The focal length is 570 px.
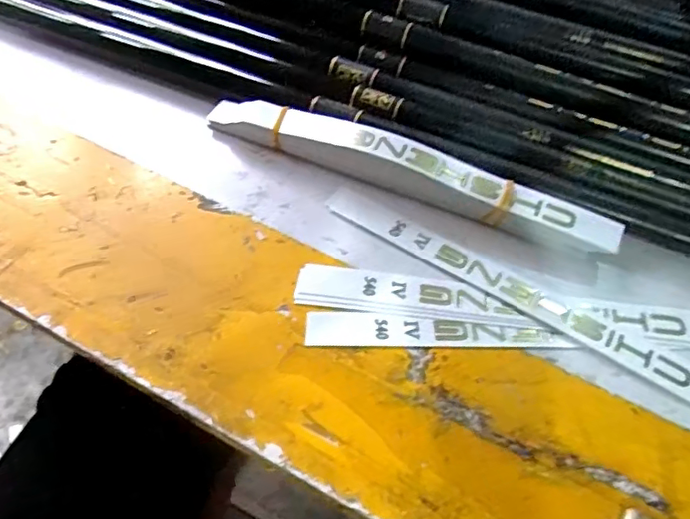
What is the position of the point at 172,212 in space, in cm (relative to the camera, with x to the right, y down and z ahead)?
(-10.0, -2.8, 33.3)

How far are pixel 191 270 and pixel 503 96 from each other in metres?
0.226

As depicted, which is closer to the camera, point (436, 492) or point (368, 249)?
point (436, 492)

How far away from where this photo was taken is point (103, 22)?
0.406 m

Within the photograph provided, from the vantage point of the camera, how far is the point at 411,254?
321 mm

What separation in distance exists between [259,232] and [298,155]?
0.061 metres

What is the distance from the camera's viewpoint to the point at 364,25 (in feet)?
1.278

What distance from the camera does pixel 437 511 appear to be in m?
0.243

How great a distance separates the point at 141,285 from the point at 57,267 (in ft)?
0.154

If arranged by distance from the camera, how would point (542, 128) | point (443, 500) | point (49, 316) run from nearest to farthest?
point (443, 500), point (49, 316), point (542, 128)

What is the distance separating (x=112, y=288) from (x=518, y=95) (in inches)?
10.83

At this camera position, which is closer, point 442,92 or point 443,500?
point 443,500

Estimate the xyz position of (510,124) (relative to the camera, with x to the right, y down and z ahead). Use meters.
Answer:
(0.104, -0.085, 0.361)

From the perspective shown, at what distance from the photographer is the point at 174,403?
267mm

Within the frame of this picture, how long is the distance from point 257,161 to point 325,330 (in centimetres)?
13.0

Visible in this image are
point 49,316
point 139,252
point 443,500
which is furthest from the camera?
point 139,252

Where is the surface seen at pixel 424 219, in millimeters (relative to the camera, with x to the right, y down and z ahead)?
(46, -24, 334)

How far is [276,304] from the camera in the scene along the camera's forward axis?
30.0 cm

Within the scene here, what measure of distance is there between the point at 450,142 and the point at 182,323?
19.0 centimetres

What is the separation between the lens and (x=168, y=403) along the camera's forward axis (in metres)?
0.268

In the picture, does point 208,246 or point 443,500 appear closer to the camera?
point 443,500

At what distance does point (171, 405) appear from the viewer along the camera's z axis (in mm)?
268

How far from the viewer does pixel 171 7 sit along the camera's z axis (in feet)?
1.378
